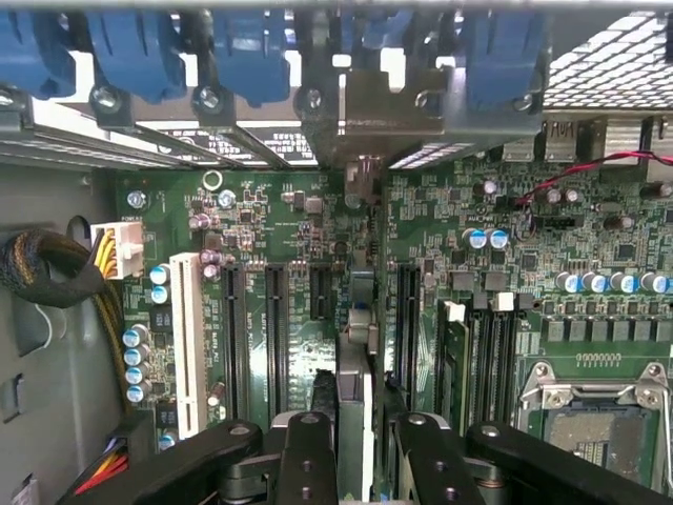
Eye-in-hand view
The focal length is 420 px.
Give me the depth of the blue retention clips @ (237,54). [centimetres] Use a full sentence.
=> Looking through the camera, the blue retention clips @ (237,54) is about 6.7 cm away.
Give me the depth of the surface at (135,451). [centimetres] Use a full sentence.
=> Looking through the camera, the surface at (135,451) is about 18.6 cm away.
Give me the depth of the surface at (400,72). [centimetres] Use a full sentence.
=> Looking through the camera, the surface at (400,72) is about 7.8 cm away.
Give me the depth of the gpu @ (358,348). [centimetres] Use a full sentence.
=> Looking through the camera, the gpu @ (358,348) is about 14.6 cm away.
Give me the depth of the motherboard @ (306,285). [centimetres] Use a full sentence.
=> Looking through the camera, the motherboard @ (306,285) is about 19.7 cm away.
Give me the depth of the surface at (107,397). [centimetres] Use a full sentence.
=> Looking through the camera, the surface at (107,397) is about 19.7 cm away.
